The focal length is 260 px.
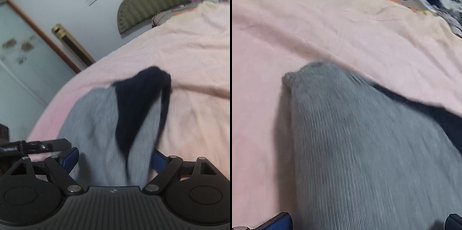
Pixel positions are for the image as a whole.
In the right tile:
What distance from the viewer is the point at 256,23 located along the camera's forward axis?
0.948 ft

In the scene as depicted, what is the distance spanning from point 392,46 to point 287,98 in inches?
9.65

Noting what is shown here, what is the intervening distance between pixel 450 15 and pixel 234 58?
127.2 centimetres

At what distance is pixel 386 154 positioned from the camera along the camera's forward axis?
0.166m

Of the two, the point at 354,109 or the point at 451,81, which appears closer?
the point at 354,109

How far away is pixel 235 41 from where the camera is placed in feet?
0.828

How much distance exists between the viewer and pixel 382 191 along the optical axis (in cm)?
14.3

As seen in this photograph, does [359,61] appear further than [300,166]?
Yes

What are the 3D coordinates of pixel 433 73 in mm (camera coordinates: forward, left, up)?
(409, -142, 71)

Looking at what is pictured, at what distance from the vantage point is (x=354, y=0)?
0.539m

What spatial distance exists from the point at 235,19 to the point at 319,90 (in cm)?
17.4

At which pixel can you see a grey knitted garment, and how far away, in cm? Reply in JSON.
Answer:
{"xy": [373, 173], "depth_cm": 14.9}

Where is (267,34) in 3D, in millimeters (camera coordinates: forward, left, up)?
(285, 94, 97)

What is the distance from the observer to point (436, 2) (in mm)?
1313

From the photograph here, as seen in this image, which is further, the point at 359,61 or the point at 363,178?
the point at 359,61

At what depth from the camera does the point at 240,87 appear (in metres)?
0.214

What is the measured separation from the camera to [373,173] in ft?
0.490

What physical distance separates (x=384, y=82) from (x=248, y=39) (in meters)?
0.170
